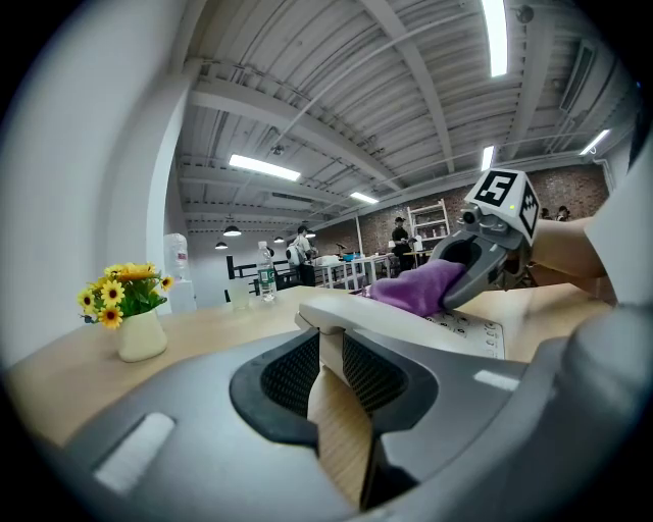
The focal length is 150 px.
depth from camera for the surface at (413, 260)
[feet] Leave out the unit.
10.0

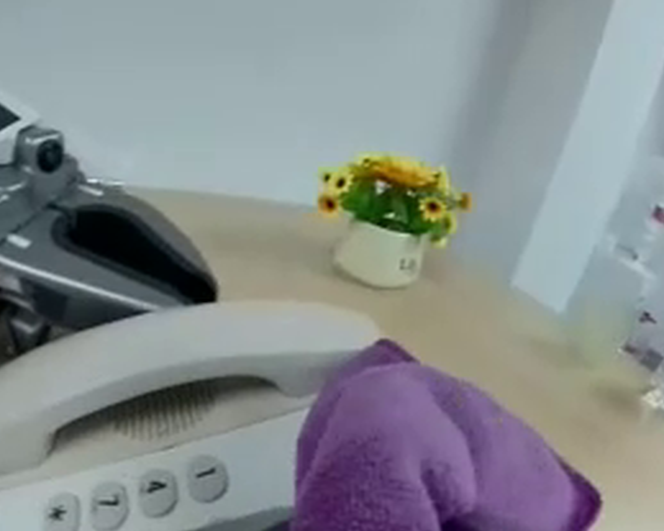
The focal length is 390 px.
depth from camera for the surface at (449, 409)
[feet] Leave out the unit.
0.3

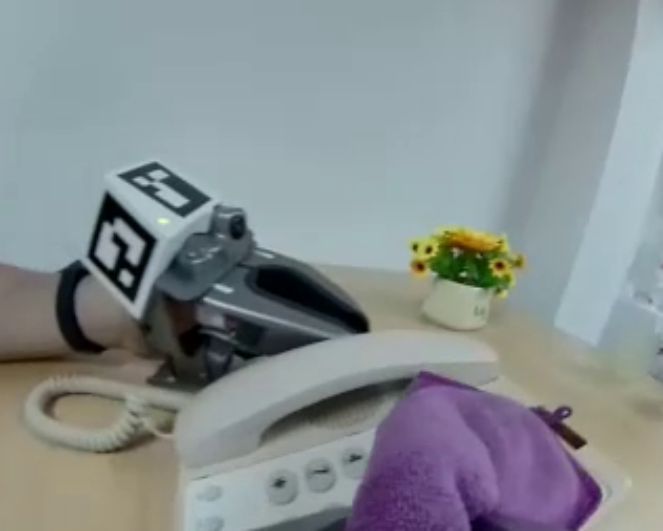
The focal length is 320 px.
depth from camera for the surface at (217, 309)
[feet] Leave out the unit.
0.7

